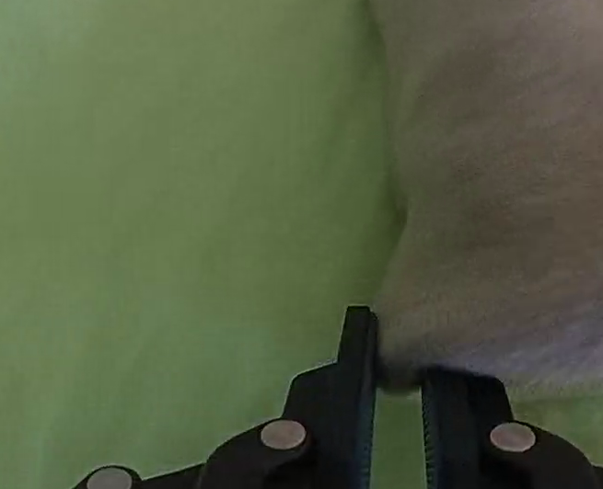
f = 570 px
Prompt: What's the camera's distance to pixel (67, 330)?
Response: 15.3 cm

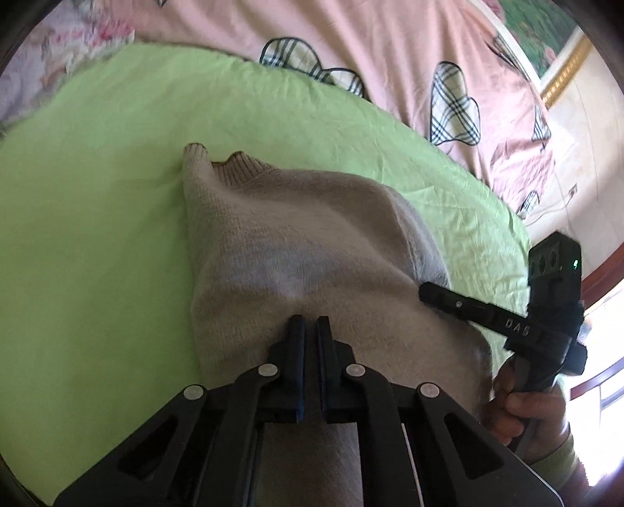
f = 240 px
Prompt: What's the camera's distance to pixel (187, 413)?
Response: 5.4 cm

